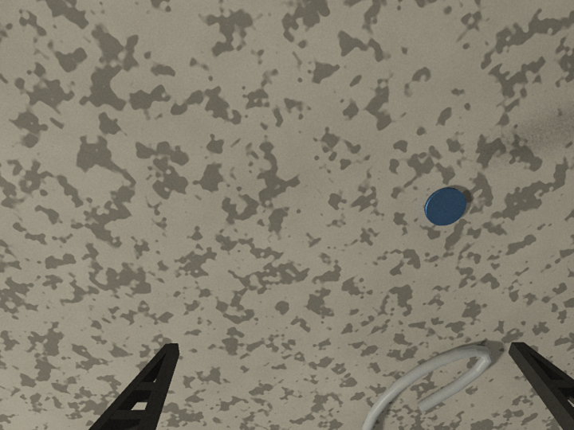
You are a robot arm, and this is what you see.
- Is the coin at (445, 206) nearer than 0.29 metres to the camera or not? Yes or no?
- yes
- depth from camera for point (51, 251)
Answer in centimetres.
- The depth is 18.0 centimetres.
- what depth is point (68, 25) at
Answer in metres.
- Approximately 0.141 metres.
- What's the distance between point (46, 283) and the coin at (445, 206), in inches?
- Close to 7.8 inches.
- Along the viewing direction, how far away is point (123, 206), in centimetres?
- The camera is 17.2 centimetres from point (123, 206).
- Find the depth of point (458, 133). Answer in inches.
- Maybe 6.5 inches.
